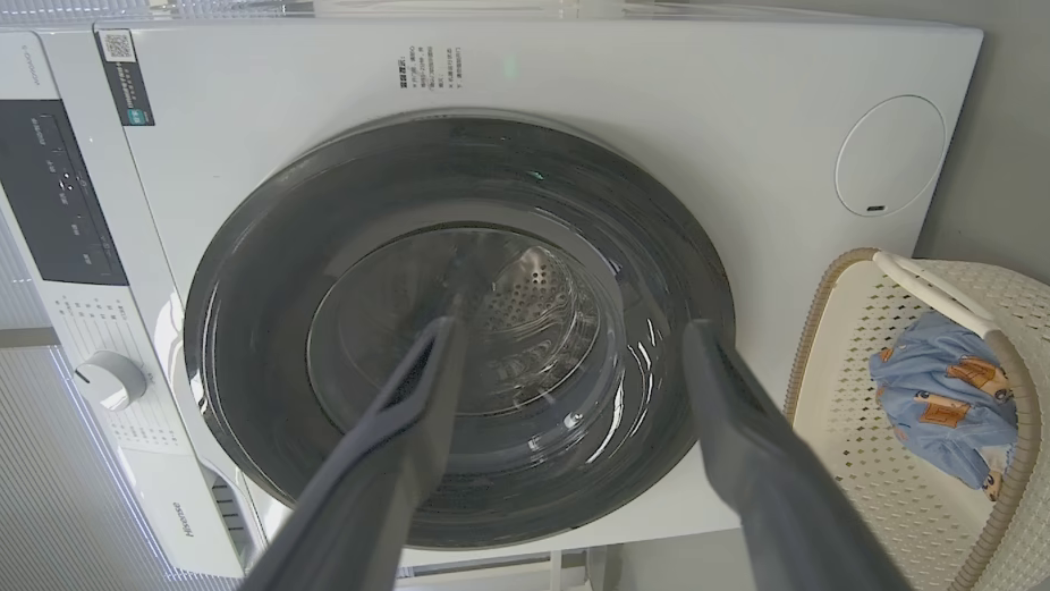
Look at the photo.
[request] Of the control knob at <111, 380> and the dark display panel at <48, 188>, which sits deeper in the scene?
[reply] the control knob
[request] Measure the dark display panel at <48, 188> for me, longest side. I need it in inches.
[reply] roughly 5.7in
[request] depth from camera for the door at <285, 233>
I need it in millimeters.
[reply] roughly 403mm
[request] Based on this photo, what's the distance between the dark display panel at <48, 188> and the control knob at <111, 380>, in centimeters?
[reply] roughly 17.0cm
